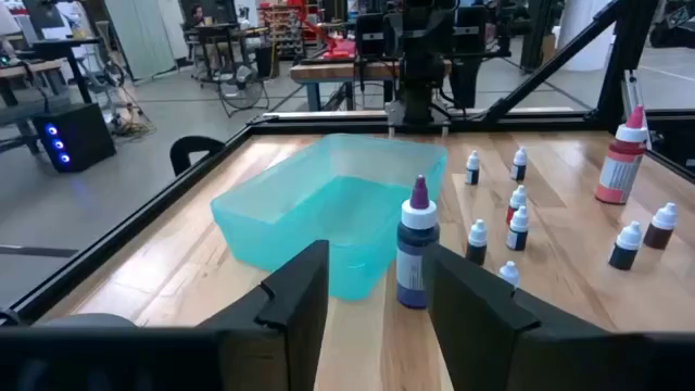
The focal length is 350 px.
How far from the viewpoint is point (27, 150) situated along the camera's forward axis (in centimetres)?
362.4

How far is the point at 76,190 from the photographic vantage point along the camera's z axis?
2744 millimetres

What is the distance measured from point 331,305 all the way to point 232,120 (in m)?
4.219

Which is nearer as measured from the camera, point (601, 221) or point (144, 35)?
point (601, 221)

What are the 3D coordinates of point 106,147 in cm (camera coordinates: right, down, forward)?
(-232.3, -49.6, 333.2)

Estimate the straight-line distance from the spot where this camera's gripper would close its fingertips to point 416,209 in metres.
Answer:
0.165

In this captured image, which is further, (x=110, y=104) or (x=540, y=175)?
(x=110, y=104)

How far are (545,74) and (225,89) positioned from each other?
205.32 inches

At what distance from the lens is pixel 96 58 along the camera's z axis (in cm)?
405.5

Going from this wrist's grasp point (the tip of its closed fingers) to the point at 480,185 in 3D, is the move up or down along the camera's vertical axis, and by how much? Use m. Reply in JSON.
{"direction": "up", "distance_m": 0.040}

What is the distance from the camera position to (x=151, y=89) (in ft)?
18.052

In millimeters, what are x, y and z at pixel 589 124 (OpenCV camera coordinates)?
(475, -148, 692)

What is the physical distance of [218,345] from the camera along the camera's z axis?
0.034m

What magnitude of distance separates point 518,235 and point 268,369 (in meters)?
0.372

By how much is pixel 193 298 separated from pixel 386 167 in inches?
12.29

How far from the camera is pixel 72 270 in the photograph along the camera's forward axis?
36.6 cm

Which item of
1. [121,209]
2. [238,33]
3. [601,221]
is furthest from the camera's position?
[238,33]

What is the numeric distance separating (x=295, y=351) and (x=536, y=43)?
5271 mm

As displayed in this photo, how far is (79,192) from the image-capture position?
8.928ft

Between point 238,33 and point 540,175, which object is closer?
point 540,175

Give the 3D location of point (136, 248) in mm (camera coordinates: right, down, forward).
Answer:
(-258, 59, 421)

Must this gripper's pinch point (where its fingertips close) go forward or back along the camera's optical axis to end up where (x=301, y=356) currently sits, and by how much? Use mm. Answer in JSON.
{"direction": "back", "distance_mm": 44}

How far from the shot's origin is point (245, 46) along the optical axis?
211.59 inches

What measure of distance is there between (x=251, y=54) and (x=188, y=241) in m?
5.769

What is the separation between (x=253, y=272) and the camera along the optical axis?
1.219ft

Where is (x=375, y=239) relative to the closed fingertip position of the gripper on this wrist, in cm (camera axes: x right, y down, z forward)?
(1.2, 1.6, 19.8)

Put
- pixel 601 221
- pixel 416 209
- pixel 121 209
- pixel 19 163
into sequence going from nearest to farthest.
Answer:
pixel 416 209 → pixel 601 221 → pixel 121 209 → pixel 19 163
